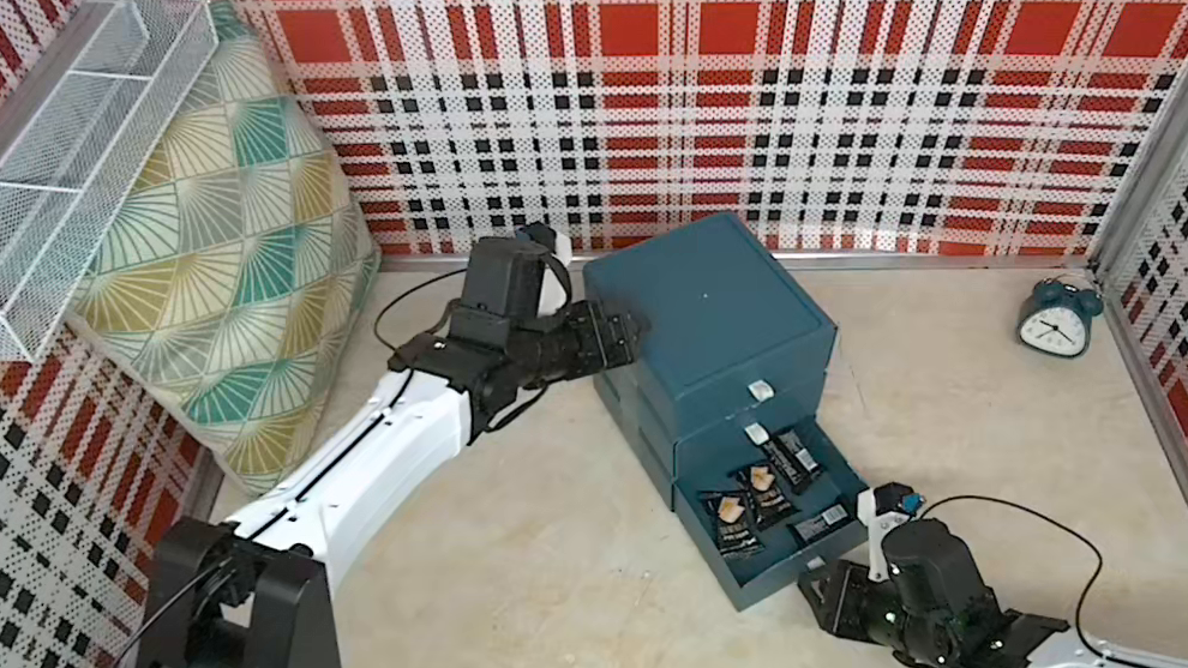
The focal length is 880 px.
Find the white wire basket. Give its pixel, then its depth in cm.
(12, 264), 70.8 cm
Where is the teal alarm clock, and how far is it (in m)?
(1059, 316), 1.093 m
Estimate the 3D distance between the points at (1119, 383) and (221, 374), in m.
1.051
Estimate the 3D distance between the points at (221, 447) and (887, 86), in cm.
88.2
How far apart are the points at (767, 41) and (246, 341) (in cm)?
67.0
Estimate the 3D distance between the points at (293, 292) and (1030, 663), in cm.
78.0
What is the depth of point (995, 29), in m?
1.019
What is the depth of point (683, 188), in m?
1.223
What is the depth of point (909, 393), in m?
1.092
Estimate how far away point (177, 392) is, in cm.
89.5
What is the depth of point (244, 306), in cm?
89.0
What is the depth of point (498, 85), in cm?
107.3
